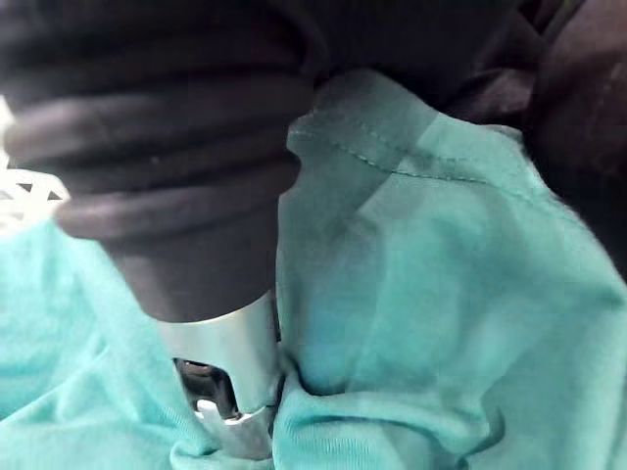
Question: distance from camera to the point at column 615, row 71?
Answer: The point at column 615, row 71 sits about 8.2 cm away.

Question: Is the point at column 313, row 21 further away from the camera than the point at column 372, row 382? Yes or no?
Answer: No.

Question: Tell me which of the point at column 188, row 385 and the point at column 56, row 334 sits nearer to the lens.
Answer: the point at column 188, row 385

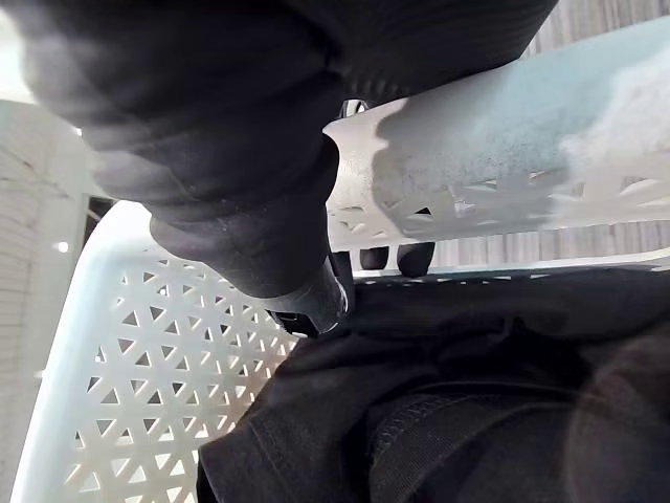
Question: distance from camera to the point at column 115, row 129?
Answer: The point at column 115, row 129 sits about 4.5 cm away.

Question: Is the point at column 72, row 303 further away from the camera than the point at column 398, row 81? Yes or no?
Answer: Yes.

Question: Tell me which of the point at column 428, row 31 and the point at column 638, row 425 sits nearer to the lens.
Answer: the point at column 428, row 31

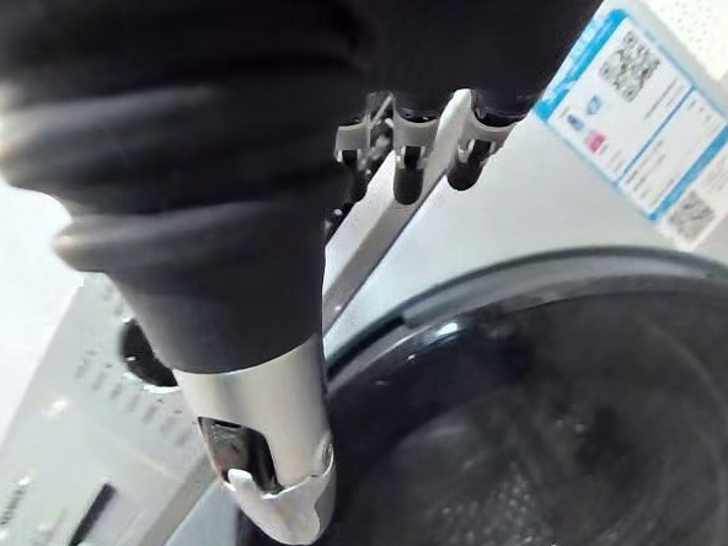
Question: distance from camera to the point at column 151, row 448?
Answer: The point at column 151, row 448 sits about 23.4 cm away.

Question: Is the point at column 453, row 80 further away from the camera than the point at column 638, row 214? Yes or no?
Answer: No.

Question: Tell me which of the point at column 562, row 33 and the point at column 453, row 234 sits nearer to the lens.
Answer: the point at column 562, row 33

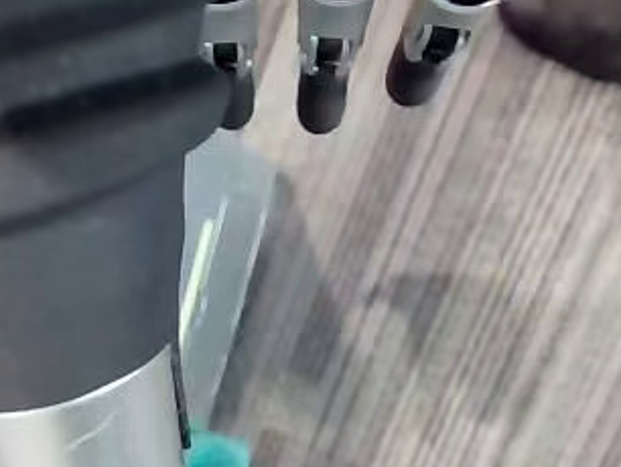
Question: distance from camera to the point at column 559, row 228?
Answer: The point at column 559, row 228 sits about 43.5 cm away.

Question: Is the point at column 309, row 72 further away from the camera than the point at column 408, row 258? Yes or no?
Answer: No.

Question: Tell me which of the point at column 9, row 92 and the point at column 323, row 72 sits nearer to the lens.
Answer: the point at column 9, row 92

